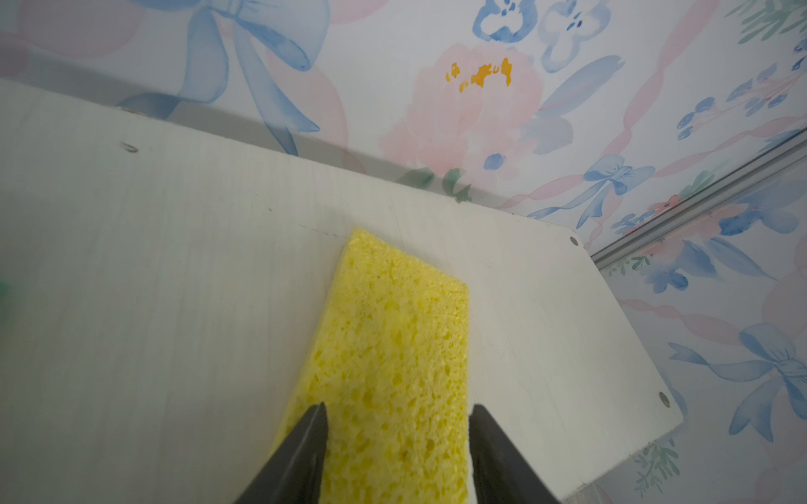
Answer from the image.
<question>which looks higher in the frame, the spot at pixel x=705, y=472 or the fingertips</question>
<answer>the fingertips</answer>
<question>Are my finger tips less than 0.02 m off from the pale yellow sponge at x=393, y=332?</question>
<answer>no</answer>
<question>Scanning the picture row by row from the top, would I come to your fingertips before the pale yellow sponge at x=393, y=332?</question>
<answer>no</answer>
